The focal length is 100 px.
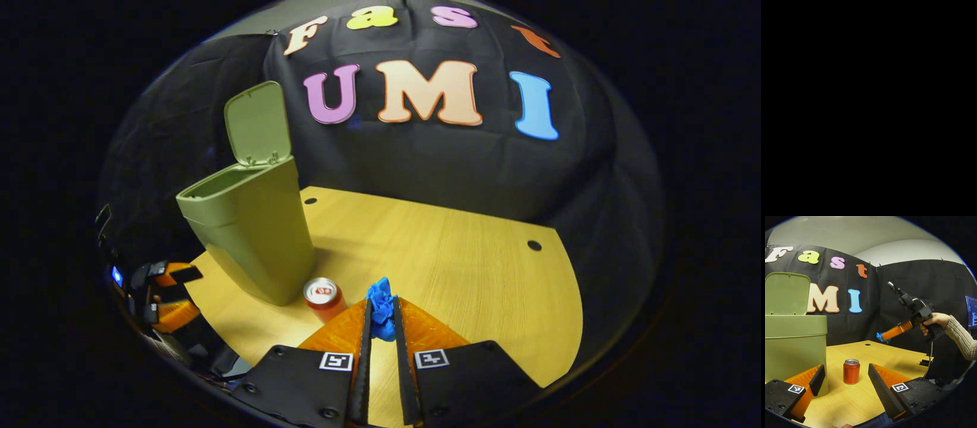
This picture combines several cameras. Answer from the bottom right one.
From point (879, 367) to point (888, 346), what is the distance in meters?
0.755

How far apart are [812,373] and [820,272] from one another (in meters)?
0.940

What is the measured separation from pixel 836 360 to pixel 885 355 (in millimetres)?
331

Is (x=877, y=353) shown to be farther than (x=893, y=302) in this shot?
No

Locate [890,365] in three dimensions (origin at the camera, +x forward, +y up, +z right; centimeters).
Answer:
(44.6, -25.9, 11.6)

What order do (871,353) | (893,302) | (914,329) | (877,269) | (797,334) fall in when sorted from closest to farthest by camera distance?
1. (797,334)
2. (871,353)
3. (914,329)
4. (893,302)
5. (877,269)

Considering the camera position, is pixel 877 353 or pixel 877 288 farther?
pixel 877 288

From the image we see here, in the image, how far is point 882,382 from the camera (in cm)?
8.3

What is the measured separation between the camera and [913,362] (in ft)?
1.554

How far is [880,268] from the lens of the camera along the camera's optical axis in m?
1.277

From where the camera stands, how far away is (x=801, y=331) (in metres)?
0.121

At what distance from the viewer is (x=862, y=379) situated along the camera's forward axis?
302 mm

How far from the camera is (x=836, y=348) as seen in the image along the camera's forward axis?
0.704 meters

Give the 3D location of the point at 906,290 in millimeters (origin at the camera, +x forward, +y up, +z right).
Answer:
(1035, 427, 459)

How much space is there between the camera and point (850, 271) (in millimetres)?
938

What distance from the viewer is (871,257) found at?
1.541 metres

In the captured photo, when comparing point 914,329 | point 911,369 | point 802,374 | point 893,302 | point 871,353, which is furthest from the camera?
point 893,302

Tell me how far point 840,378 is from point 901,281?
4.131 ft

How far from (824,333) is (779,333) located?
0.296 feet

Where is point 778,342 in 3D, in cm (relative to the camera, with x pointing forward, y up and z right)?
(8.6, -3.9, -13.9)

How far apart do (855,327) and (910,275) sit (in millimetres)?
1017

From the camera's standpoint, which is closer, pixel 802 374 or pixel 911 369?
pixel 802 374

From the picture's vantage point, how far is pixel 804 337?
0.417 ft
